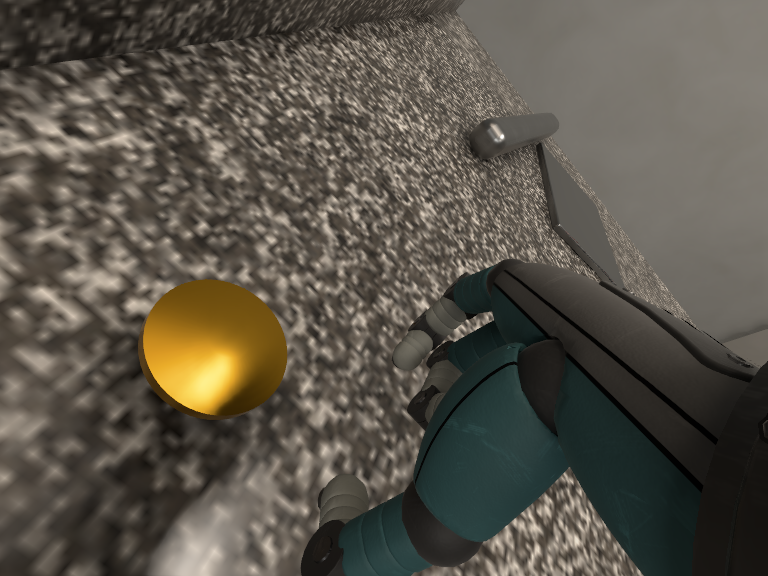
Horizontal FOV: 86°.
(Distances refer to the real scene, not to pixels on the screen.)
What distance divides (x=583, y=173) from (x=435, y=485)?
7.214 feet

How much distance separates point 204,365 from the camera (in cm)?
14.9

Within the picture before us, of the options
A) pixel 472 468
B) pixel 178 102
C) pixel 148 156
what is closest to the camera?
pixel 472 468

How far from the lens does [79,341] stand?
0.17m

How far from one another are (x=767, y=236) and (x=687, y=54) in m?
0.90

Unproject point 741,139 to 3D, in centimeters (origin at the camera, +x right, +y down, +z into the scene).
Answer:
(147.3, -61.2, 170.6)

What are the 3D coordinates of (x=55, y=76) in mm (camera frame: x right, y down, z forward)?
(-167, -108, 211)

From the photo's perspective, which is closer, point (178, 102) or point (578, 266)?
point (178, 102)

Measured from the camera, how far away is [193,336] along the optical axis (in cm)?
15.1

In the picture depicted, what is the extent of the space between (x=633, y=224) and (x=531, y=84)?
840mm

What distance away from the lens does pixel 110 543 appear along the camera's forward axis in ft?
0.47

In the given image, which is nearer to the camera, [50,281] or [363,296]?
[50,281]

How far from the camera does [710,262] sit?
6.573ft

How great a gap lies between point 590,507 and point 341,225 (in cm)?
32.4

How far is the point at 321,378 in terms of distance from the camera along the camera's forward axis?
234mm

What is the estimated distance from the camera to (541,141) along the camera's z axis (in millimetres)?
959

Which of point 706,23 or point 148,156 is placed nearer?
point 148,156

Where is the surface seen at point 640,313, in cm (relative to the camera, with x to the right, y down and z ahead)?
(4.5, 0.4, 7.3)

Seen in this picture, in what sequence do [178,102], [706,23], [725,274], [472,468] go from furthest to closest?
[725,274] → [706,23] → [178,102] → [472,468]

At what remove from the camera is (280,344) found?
0.18 m

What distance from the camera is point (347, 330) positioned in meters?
0.27

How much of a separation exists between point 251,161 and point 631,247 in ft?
3.66

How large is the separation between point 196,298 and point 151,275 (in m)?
0.05
